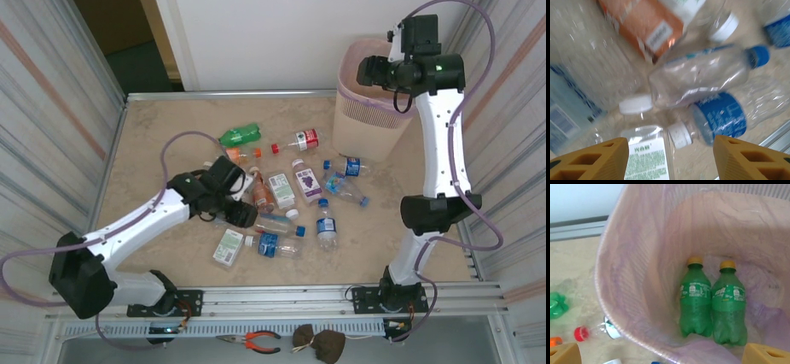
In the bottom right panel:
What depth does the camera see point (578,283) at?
21.1 inches
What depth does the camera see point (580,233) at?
23.1 inches
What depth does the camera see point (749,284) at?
18.0 inches
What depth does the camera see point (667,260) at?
13.8 inches
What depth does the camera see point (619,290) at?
8.4 inches
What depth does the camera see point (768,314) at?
16.8 inches
